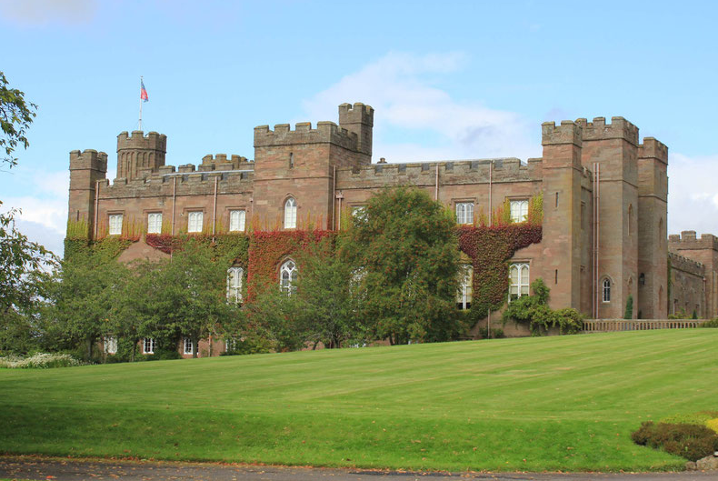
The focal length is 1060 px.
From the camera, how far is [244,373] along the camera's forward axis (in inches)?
1390

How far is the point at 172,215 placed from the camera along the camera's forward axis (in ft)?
208

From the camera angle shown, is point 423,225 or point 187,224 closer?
point 423,225

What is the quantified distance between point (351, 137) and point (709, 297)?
30.6 metres

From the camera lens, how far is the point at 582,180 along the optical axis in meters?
55.6

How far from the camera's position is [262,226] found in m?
59.8

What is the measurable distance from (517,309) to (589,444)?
31.9 metres

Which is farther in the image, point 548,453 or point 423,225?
point 423,225

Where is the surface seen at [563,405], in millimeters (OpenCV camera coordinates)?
(5017, 4067, 26172)

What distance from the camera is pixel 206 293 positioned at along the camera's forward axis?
50.9 m

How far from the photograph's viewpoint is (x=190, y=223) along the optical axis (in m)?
63.1

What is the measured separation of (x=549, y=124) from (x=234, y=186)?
19.0 metres

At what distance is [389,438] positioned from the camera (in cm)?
2316

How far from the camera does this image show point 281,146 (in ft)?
197

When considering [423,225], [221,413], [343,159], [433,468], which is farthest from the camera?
[343,159]

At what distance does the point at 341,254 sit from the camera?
53.3 meters

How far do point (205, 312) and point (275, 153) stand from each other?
12.8 metres

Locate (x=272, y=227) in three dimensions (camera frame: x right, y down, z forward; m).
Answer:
(-4.86, -0.71, 59.62)

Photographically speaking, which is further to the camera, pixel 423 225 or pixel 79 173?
pixel 79 173

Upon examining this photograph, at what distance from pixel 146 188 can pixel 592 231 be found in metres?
26.5

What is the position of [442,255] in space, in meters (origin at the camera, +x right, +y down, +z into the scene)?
(3.93, 0.73, 50.23)

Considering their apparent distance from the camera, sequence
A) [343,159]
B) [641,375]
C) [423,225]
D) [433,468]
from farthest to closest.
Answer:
[343,159] → [423,225] → [641,375] → [433,468]

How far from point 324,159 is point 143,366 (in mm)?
22538
